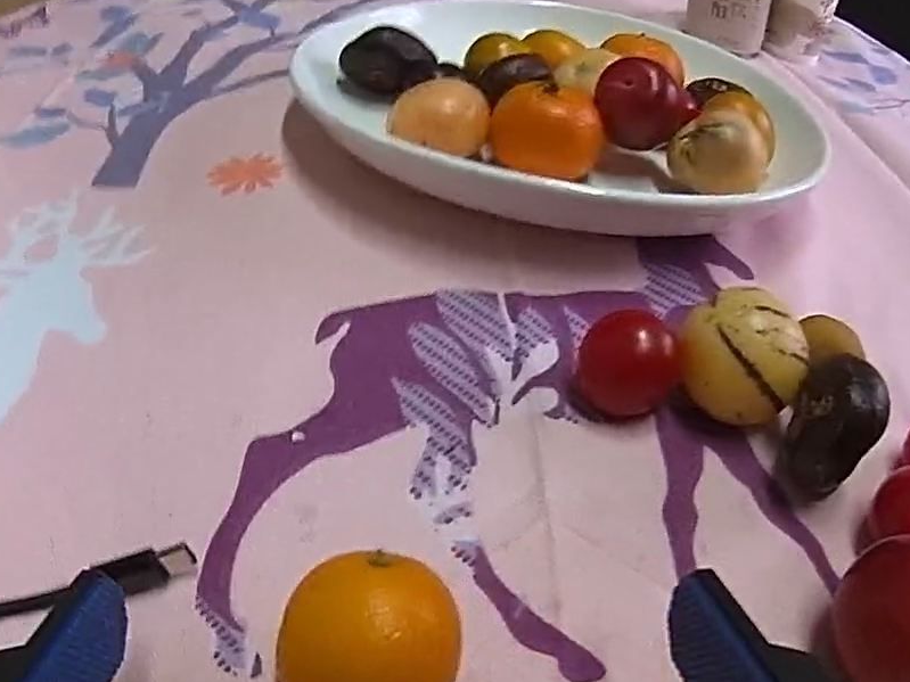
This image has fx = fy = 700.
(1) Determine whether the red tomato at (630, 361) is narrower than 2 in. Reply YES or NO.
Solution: YES.
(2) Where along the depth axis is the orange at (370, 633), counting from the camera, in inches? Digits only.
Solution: 4.7
